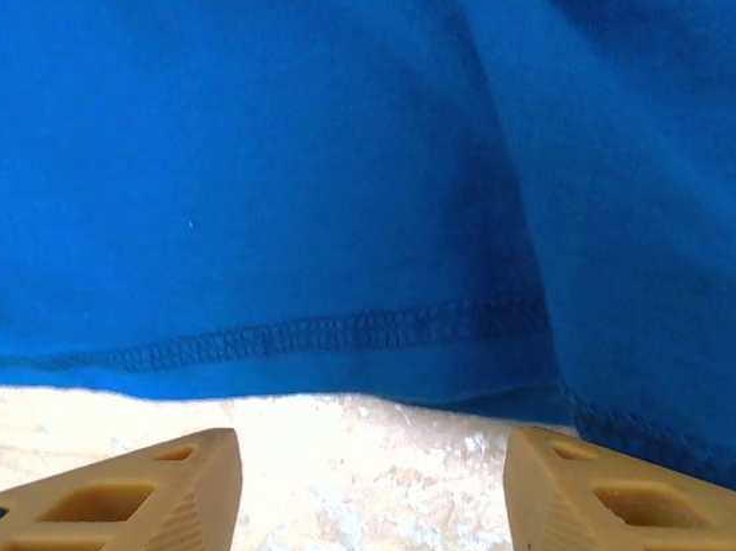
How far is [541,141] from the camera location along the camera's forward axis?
8.6 cm

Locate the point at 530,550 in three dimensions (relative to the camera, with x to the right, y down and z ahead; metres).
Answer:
(0.026, 0.043, 0.083)

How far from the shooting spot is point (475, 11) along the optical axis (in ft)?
0.28

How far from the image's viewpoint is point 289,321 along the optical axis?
0.399 ft

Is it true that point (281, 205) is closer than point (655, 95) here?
No

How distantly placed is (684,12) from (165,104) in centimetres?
10.3

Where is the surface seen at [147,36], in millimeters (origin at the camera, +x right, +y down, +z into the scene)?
(-49, -53, 115)

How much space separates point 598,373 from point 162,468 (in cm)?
7.3

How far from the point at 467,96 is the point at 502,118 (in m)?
0.01

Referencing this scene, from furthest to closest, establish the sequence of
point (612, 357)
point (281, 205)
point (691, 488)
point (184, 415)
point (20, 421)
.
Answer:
point (20, 421) → point (184, 415) → point (281, 205) → point (612, 357) → point (691, 488)

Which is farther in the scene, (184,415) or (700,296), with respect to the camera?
(184,415)

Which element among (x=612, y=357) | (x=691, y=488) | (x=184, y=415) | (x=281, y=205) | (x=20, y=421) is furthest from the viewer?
(x=20, y=421)

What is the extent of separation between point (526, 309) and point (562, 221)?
21 millimetres

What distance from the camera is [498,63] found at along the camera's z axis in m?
0.09

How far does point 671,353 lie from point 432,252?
45 millimetres

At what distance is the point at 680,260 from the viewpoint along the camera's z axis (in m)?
0.08

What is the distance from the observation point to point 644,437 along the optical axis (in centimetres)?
9.1

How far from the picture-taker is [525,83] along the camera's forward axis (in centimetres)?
8.5

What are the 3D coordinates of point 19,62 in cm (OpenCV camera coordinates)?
(-8.8, -5.4, 13.0)

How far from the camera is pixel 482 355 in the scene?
0.350ft

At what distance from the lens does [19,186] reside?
5.54 inches

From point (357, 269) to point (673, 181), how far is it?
0.198ft

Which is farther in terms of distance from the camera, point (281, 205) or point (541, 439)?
point (281, 205)
